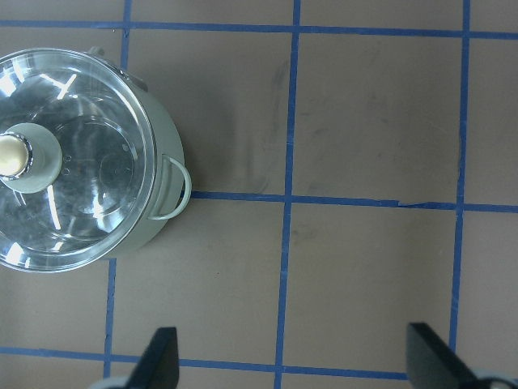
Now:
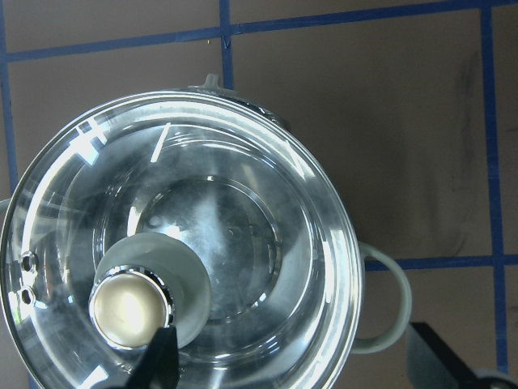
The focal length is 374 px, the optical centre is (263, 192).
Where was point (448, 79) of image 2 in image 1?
[268, 76]
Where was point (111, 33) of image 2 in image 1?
[46, 16]
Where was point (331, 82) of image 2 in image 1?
[192, 68]
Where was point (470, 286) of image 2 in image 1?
[268, 214]
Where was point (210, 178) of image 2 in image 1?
[93, 117]
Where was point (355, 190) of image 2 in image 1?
[200, 143]
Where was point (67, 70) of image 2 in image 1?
[12, 37]
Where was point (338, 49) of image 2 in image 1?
[199, 47]
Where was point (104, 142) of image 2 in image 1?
[18, 78]
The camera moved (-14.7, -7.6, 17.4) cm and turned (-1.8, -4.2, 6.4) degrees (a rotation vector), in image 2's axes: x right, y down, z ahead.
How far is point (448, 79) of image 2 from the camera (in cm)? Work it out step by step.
Match in image 1: (268, 76)
Lens distortion: small
With the camera's turn undone = (268, 76) rotated by (1.8, 4.2, -6.4) degrees = (282, 61)
Shift in x = 282 - 448 = -166 px
Pixels from centre = 282 - 263 = 19 px
Depth = (focal length · move right - pixels from centre · move ahead) / shift = (374 · (-14.7) - 19 · 17.4) / (-166) = (-5497.8 - 330.6) / (-166) = -5828.4 / (-166) = 35.1 cm
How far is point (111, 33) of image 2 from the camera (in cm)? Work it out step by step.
Match in image 1: (46, 16)
Lens distortion: small
With the camera's turn undone = (46, 16) rotated by (1.8, 4.2, -6.4) degrees = (60, 32)
Shift in x = 60 - 111 = -51 px
Pixels from centre = 60 - 263 = -203 px
Depth = (focal length · move right - pixels from centre · move ahead) / shift = (374 · (-14.7) - (-203) · 17.4) / (-51) = (-5497.8 - (-3532.2)) / (-51) = -1965.6 / (-51) = 38.5 cm
